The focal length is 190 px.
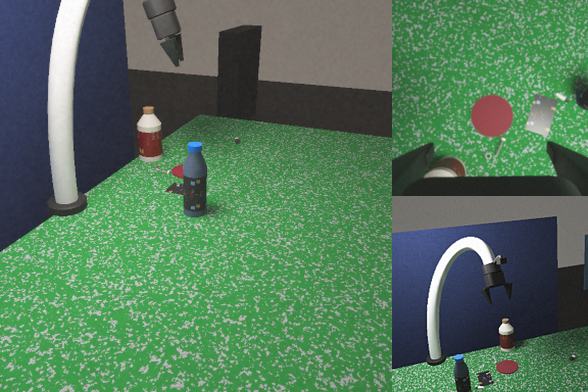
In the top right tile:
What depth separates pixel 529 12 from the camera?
1.509 ft

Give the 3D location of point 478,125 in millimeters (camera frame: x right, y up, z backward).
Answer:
(-25, -61, -432)

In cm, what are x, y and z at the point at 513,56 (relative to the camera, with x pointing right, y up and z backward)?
(5.4, 9.8, -45.0)

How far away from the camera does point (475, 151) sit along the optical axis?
0.431 meters

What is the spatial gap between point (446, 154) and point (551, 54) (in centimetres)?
33.3

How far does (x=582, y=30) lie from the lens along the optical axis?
459mm

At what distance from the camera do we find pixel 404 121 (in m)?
0.434

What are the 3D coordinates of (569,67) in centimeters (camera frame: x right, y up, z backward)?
(18.7, 7.1, -45.1)

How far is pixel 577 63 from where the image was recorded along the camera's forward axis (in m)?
0.452

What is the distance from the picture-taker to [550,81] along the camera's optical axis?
44.7cm

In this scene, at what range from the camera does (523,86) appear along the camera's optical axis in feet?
1.460

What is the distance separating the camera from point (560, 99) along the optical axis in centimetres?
44.4

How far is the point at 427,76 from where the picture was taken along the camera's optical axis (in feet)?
1.453
